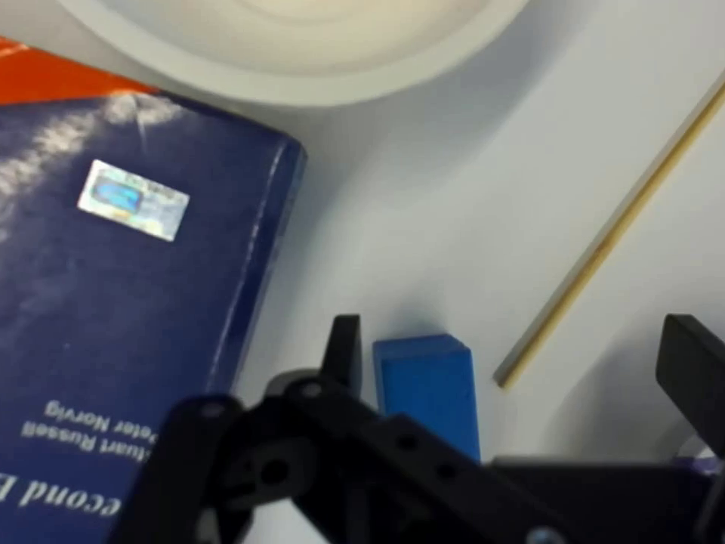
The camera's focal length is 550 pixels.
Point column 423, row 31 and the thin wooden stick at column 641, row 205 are 0.118m apart.
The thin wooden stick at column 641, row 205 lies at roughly 0.218m from the camera.
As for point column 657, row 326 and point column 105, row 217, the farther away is point column 657, row 326.
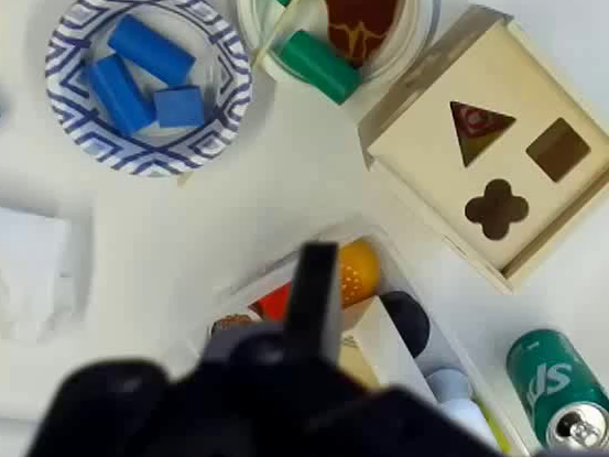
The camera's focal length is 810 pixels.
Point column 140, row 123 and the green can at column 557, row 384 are 0.406m apart.
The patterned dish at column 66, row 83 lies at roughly 0.643m from the camera.
